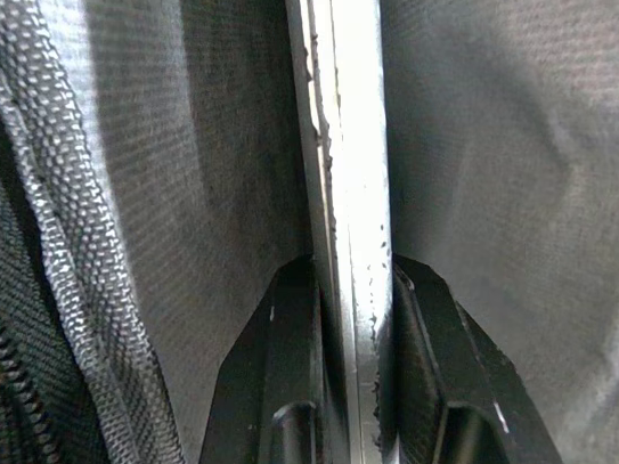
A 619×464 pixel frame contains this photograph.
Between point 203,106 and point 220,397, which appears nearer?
point 220,397

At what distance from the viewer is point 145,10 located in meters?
0.071

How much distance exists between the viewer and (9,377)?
0.067 metres

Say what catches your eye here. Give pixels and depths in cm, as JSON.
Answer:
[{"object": "laptop", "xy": [348, 177], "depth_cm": 6.6}]

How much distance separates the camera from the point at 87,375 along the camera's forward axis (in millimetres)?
73

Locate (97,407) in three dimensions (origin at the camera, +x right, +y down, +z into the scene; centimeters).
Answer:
(-3.6, 2.9, 7.5)

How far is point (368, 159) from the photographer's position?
6.6cm

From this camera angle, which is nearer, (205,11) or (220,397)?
(220,397)

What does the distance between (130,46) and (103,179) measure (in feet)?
0.072

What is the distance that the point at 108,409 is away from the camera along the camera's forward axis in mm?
75

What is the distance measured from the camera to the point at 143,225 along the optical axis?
8.2 centimetres

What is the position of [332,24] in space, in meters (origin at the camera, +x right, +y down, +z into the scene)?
(0.003, -0.029, 0.062)

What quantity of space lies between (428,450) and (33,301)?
65 mm

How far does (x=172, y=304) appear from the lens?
86 millimetres

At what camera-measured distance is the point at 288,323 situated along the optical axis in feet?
0.226

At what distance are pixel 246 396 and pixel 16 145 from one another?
0.049 metres

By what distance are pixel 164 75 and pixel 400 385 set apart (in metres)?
0.065
